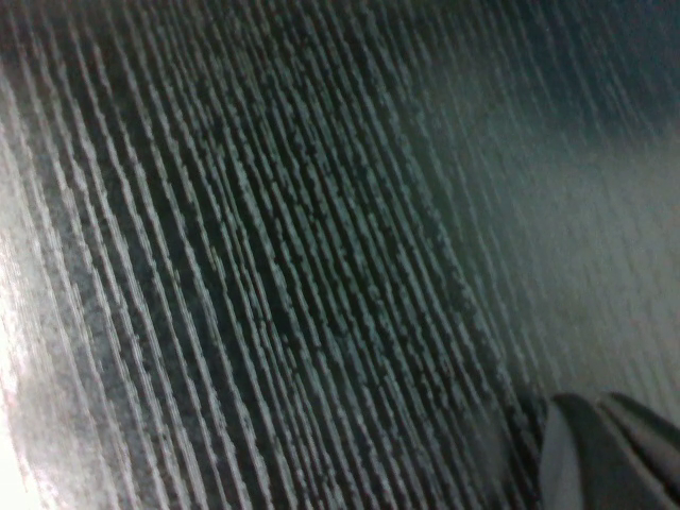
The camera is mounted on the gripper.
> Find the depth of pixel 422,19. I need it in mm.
Estimated at 145 millimetres.
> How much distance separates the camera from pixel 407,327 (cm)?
Roughly 13.3 centimetres.
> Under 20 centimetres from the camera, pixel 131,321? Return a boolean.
True
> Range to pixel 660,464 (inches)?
It's about 3.7 inches away.
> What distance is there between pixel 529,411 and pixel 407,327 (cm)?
Just about 3.0 centimetres.
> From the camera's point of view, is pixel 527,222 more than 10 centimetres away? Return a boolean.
True
